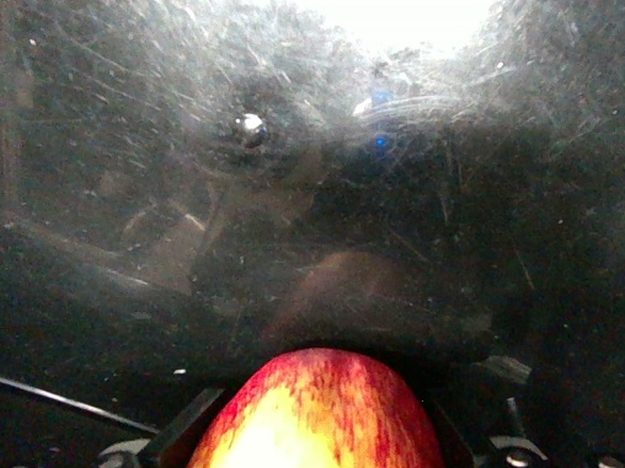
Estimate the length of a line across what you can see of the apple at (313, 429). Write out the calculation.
Real size: about 5.6 cm
Edge pixels: (208, 429), (433, 429)
Size in pixels = 433 - 208 = 225 px
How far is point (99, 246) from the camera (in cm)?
14.2
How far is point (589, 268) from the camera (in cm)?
13.3
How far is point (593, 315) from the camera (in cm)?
13.7
